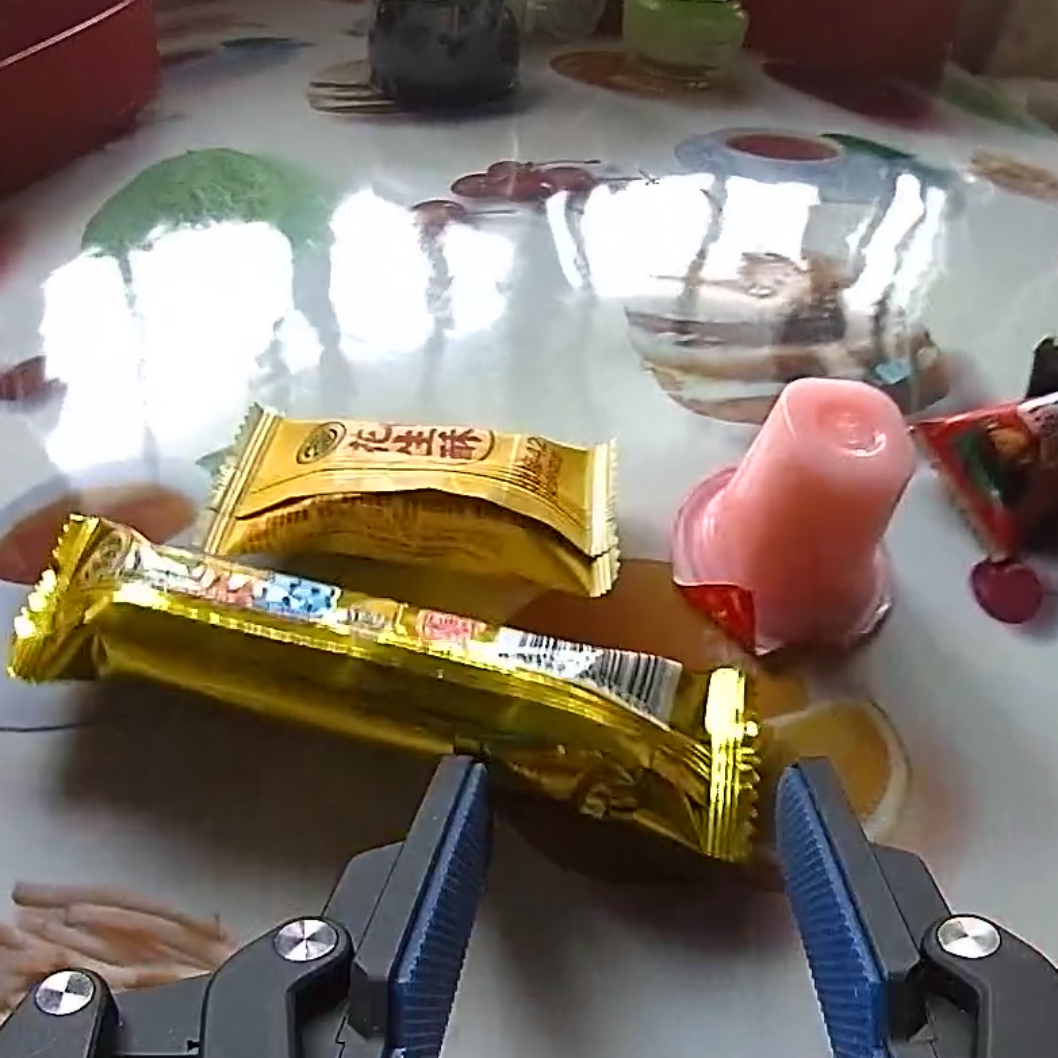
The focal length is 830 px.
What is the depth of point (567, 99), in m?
0.31
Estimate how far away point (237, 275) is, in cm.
20.9
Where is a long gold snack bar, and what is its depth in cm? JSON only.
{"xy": [378, 656], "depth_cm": 12.0}
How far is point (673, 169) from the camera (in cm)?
27.4
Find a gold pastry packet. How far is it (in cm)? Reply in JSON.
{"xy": [411, 501], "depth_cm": 14.3}
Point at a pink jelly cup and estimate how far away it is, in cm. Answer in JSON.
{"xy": [811, 508], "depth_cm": 13.9}
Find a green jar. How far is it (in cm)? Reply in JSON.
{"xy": [689, 7], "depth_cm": 31.5}
